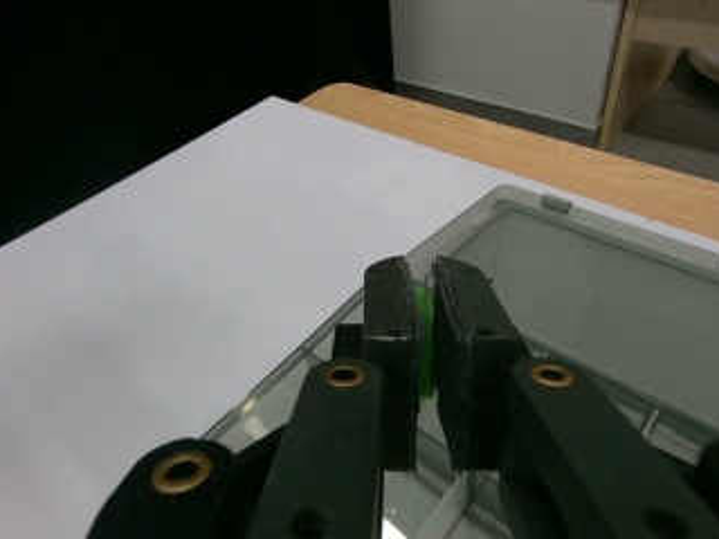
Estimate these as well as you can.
Find the depth of pixel 365,241. Give it in cm. The camera is 35.0 cm from pixel 365,241.
So how far away from us is pixel 131,149 in this picture, in cm? I'd say 88.1 cm.
Is pixel 610,259 less than 20 cm out from the lens? Yes or no? no
Guess how far pixel 52,405 is from the lens. Give it in cm. The camera is 28.9 cm from pixel 52,405.
pixel 284,160 vs pixel 648,138, which is further away It would be pixel 648,138.
What is the distance between the camera and pixel 102,257, in cm? Looks like 38.2 cm.
How far is pixel 648,138 away from pixel 102,257, in cm? Just about 146.7 cm.
